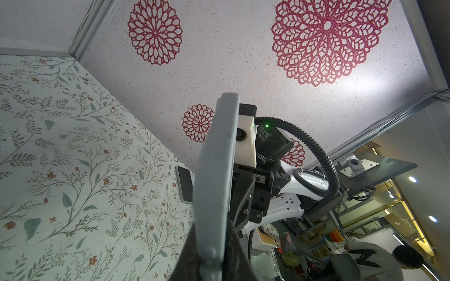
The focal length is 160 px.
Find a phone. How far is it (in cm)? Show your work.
Pixel: (183, 174)
Endpoints: (182, 167), (188, 203)
Size in pixels = √((188 - 182)² + (203 - 167)²) = 36 px
True size ≈ 14.4 cm
Depth = focal length · true size / size in pixels = 160 · 14.4 / 36 = 64.0 cm
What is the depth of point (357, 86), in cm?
62.2
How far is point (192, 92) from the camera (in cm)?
67.6
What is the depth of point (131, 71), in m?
0.660
